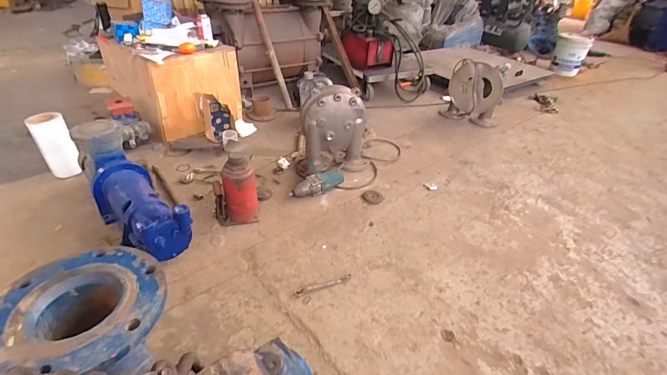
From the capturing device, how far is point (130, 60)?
65.68 inches

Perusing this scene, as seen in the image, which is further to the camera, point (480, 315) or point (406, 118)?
point (406, 118)

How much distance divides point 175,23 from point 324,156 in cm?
106.3

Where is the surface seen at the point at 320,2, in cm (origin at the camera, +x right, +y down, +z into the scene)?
(-7.8, -111.6, 211.2)

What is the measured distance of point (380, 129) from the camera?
2.031 metres

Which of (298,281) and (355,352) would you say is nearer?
(355,352)

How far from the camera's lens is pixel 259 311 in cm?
100.2

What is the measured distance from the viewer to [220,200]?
127.7 cm

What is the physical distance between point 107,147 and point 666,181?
2625mm

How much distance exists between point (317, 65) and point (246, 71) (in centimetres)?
50.2

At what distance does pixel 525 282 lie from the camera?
114.9 cm

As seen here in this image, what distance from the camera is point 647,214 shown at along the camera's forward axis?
1577 millimetres

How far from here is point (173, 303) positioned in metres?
1.018

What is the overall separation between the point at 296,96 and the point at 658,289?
75.24 inches

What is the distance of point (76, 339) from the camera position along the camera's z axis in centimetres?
37.9

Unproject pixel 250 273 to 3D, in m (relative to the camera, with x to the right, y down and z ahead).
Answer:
(-0.266, 0.276, 1.120)

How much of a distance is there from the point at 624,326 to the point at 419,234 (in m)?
0.653

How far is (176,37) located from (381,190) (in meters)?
1.271

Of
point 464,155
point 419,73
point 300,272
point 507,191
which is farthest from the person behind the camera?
point 419,73

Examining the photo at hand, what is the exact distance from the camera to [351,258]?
1.202 metres

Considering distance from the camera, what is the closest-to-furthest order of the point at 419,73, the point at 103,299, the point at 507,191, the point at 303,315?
the point at 103,299
the point at 303,315
the point at 507,191
the point at 419,73

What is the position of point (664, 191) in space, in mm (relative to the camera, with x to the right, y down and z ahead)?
(1634, 18, 1727)
